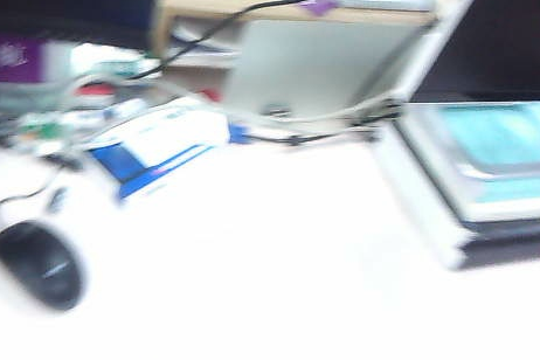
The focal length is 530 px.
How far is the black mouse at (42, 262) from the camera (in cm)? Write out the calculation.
Actual size: about 10.2 cm
Edges: (9, 227), (78, 299)
Apparent size = sqrt((78 - 9)^2 + (299 - 227)^2) = 100 px
Distance = focal length * actual size / apparent size = 530 * 10.2 / 100 = 54.1 cm
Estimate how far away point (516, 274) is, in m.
0.672
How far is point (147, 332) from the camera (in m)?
0.513
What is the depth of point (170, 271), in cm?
56.6
